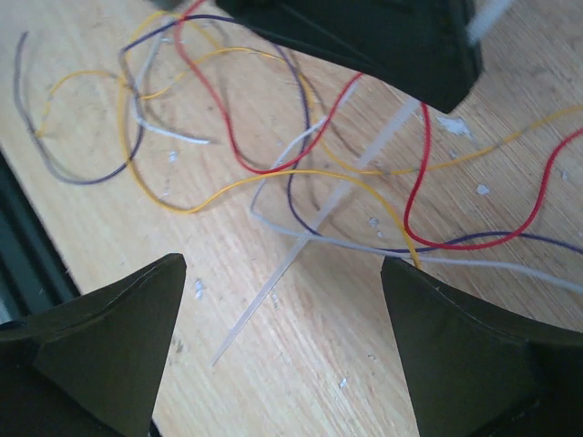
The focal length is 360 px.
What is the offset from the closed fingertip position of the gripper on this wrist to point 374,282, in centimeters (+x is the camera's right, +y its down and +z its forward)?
(4.8, 1.5, 3.9)

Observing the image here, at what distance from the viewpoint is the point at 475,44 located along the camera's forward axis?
108 millimetres

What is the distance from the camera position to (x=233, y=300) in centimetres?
21.2

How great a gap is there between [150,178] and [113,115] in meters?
0.057

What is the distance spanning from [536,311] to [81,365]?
18.2 cm

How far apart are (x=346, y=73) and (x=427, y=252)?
10.7 cm

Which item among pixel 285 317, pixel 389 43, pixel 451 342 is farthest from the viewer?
pixel 285 317

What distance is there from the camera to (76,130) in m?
0.257

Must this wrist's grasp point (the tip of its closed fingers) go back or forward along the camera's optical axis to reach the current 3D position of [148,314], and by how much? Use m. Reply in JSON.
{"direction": "back", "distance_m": 0.036}

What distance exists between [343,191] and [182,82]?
0.129 meters

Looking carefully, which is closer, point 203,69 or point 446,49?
point 446,49

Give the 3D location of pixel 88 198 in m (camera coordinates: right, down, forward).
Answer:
(-0.144, -0.016, 0.250)

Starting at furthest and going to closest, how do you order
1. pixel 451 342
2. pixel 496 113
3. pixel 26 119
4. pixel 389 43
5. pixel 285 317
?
pixel 26 119
pixel 285 317
pixel 496 113
pixel 389 43
pixel 451 342

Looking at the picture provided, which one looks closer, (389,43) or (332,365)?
(389,43)

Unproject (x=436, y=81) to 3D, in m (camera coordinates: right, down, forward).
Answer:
(0.046, -0.044, 0.113)

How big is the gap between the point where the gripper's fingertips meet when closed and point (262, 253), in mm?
60

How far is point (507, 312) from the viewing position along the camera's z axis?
0.283 feet

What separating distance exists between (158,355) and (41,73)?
0.864 ft

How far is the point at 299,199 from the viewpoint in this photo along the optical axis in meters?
0.203

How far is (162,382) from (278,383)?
7.8 cm

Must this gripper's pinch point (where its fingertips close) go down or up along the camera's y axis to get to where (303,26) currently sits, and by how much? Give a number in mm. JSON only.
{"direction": "up", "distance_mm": 80}

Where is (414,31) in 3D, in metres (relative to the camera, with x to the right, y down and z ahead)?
(0.035, -0.055, 0.102)

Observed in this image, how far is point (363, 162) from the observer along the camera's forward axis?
0.633 ft

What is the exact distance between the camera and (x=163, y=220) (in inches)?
9.05

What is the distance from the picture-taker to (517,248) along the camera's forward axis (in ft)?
0.552

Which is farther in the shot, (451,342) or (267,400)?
(267,400)

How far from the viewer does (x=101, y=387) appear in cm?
8.6
